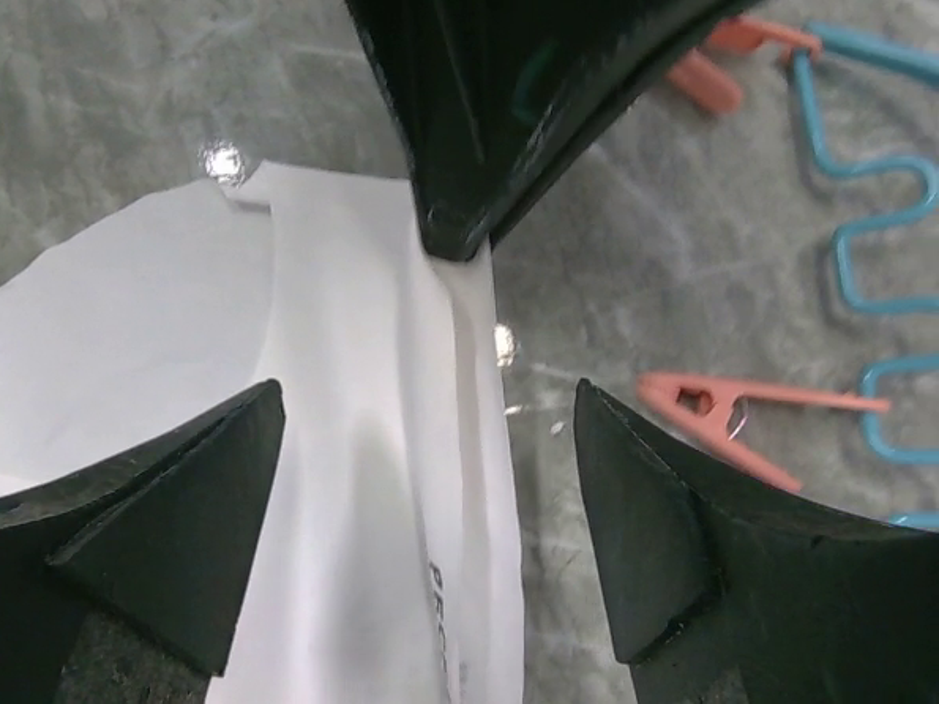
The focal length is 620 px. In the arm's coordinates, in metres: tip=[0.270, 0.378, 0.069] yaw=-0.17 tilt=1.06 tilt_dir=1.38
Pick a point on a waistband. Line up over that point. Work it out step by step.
Waistband: pixel (403, 466)
Spot straight below the gripper: (426, 408)
Offset right in the picture ≈ -0.008 m
Offset up in the picture ≈ -0.018 m
Picture right, in the arm's axes = (cos(yaw), sin(yaw)) = (cos(-0.17), sin(-0.17)) = (0.986, -0.169)
Picture up, in the arm's axes = (-sin(yaw), cos(yaw)) = (0.169, 0.986)
Move = offset right × picture right + offset up × picture up = -0.008 × (0.986, -0.169) + (-0.018) × (0.169, 0.986) = (-0.011, -0.016) m
Target = tip + move = (0.270, 0.378) + (-0.011, -0.016) = (0.259, 0.362) m
Length of the move = √((-0.011)² + (-0.016)²) = 0.019 m
Lined up already (within 0.02 m)? 0.019 < 0.02, so yes
